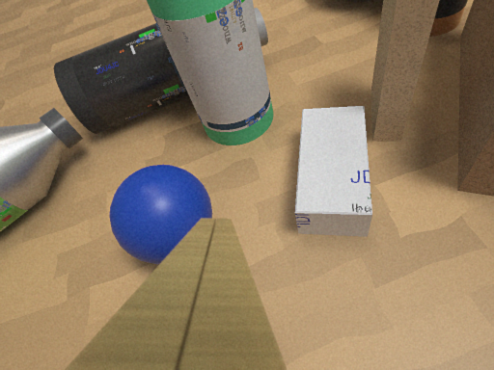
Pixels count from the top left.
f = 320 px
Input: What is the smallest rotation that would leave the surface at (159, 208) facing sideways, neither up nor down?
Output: 55 deg
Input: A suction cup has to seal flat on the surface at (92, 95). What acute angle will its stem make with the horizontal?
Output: 27 deg
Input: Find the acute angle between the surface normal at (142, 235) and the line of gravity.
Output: 51 deg
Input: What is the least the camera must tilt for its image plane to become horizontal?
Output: 37 deg
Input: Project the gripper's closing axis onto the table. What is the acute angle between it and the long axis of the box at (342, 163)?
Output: 82 deg
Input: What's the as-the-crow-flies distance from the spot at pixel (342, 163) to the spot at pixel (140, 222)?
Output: 4 inches
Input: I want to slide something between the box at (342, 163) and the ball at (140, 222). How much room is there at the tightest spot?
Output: 2 inches
